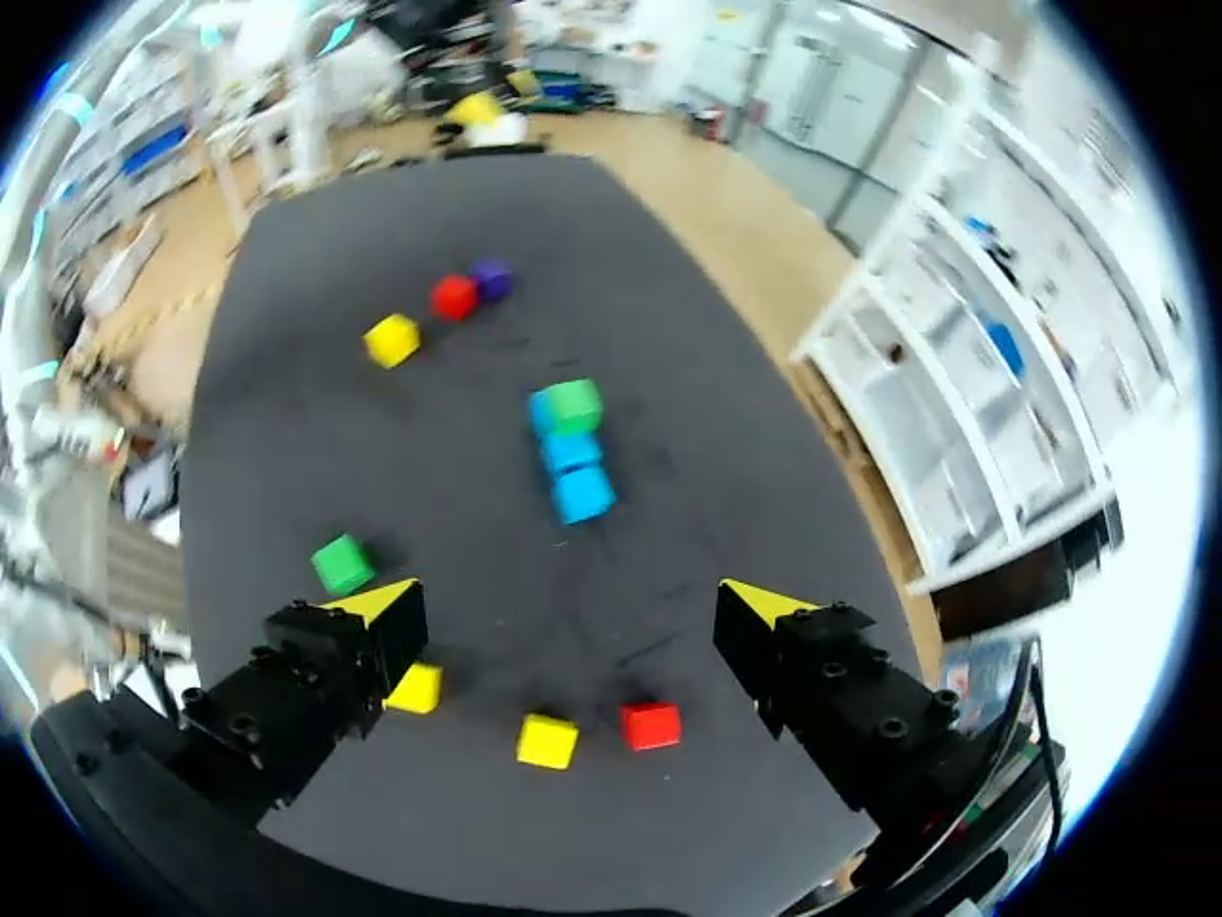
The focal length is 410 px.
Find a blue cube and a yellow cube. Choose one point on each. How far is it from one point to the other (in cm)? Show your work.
Blue cube: at (583, 495), depth ≈ 29.6 cm
Yellow cube: at (548, 740), depth ≈ 20.8 cm
Difference across the image ≈ 15.4 cm
Depth difference = 29.6 - 20.8 = 8.8 cm
Distance = sqrt(difference across the image^2 + depth difference^2) = sqrt(15.4^2 + 8.8^2) = 17.7 cm
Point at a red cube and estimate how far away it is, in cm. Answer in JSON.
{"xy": [652, 725], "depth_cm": 22.4}
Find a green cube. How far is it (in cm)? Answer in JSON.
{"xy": [340, 564], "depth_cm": 23.3}
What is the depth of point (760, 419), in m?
0.405
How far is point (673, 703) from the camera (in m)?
0.257
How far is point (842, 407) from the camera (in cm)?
142.6
